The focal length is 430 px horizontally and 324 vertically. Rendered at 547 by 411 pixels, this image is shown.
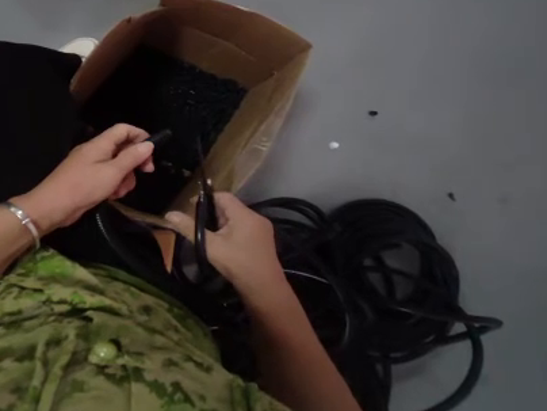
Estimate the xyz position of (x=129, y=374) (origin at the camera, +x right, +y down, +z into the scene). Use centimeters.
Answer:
(-6.3, 9.0, 21.0)

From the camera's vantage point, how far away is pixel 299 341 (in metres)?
0.409

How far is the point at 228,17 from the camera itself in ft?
1.935

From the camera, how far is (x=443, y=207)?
1265 millimetres

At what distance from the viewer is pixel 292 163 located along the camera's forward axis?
104.6cm

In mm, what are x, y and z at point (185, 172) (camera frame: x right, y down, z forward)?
(-172, -79, 861)

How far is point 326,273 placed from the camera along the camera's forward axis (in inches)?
33.06

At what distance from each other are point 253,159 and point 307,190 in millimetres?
498

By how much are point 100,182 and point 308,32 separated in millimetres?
898

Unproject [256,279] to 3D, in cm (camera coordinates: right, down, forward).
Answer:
(-1.8, 7.9, 41.8)

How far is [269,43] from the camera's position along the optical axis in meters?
0.637

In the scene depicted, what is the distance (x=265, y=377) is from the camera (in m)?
0.434

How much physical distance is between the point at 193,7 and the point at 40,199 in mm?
465

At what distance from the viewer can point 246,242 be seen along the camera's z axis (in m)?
0.429

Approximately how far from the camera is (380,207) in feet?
3.670
